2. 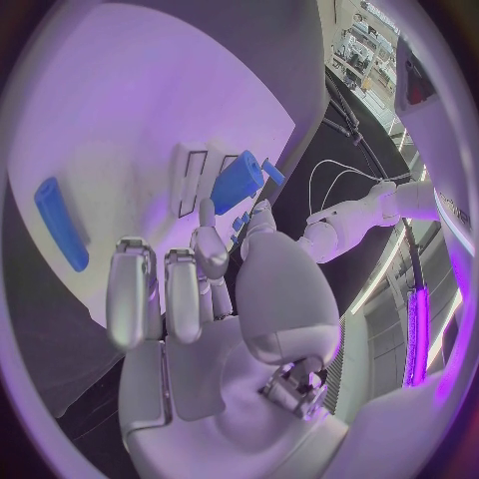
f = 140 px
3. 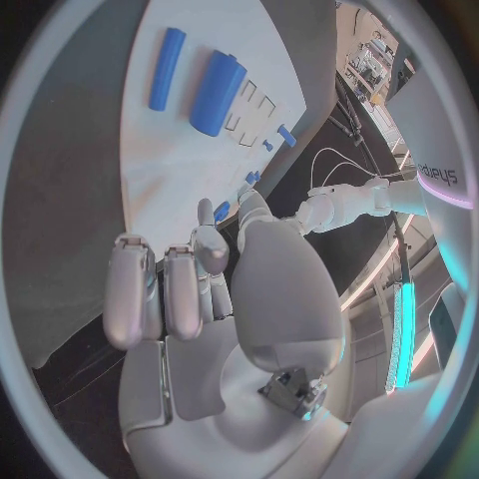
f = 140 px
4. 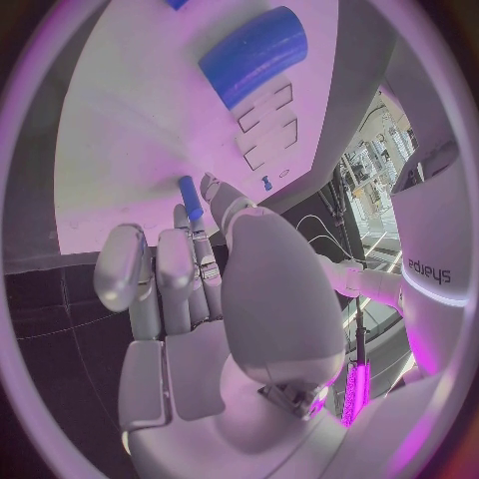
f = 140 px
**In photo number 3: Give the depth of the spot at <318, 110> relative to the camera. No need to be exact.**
Around 328 mm.

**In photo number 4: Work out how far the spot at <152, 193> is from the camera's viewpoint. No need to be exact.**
Estimated at 147 mm.

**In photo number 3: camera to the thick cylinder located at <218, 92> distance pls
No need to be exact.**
About 85 mm from the camera.

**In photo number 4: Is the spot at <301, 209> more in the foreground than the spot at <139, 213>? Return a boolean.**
false

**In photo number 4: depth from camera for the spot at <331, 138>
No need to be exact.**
203 mm from the camera.

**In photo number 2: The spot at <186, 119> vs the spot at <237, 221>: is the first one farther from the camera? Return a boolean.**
false

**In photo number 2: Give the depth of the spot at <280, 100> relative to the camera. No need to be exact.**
The spot at <280, 100> sits about 143 mm away.

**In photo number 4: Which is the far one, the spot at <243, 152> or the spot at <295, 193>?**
The farther one is the spot at <295, 193>.

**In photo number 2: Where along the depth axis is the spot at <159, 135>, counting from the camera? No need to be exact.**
68 mm, roughly.

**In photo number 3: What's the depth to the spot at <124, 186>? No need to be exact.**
108 mm, roughly.

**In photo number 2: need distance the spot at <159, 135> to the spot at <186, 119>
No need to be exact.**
21 mm

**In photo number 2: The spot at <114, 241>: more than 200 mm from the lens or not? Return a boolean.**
false

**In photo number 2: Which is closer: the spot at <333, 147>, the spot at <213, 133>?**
It's the spot at <213, 133>.

